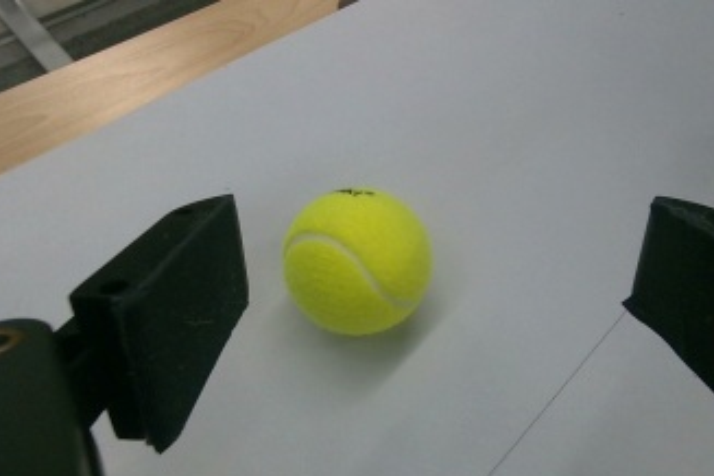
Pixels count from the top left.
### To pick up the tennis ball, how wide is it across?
Roughly 2.4 inches

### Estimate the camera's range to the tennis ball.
Roughly 7.4 inches

